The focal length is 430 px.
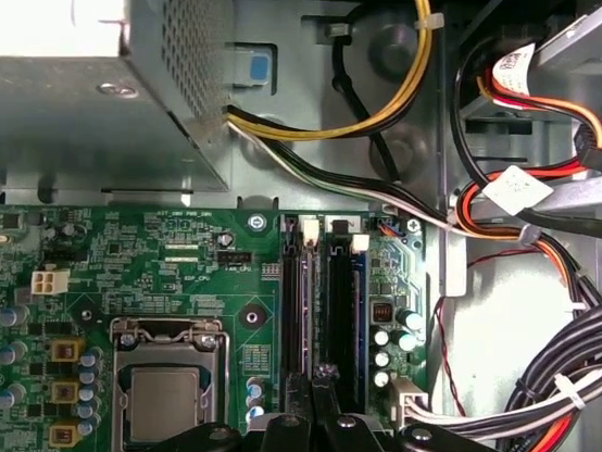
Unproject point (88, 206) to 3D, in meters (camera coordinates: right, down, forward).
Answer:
(-0.098, -0.009, 0.195)

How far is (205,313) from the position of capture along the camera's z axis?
7.73 inches

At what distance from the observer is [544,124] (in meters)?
0.217

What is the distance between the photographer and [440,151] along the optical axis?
8.54 inches

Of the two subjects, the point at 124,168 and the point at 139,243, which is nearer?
the point at 124,168

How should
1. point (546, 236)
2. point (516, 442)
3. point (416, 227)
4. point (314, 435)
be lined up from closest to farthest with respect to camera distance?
point (314, 435) < point (516, 442) < point (546, 236) < point (416, 227)

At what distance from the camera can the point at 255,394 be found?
194 mm

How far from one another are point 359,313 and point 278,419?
73mm

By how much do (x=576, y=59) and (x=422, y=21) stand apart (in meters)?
0.054

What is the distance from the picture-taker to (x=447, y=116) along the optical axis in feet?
0.713

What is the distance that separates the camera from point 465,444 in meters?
0.098

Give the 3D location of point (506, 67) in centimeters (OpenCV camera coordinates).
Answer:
(7.2, -5.6, 15.3)

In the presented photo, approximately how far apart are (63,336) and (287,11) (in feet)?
0.625

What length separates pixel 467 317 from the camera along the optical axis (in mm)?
220

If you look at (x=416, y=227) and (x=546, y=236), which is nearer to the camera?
(x=546, y=236)

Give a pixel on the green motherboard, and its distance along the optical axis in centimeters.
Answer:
(155, 263), 19.6 centimeters

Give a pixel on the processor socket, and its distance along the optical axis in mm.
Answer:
(166, 398), 188 mm

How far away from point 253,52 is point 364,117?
65 millimetres

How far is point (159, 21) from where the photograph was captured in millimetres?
74
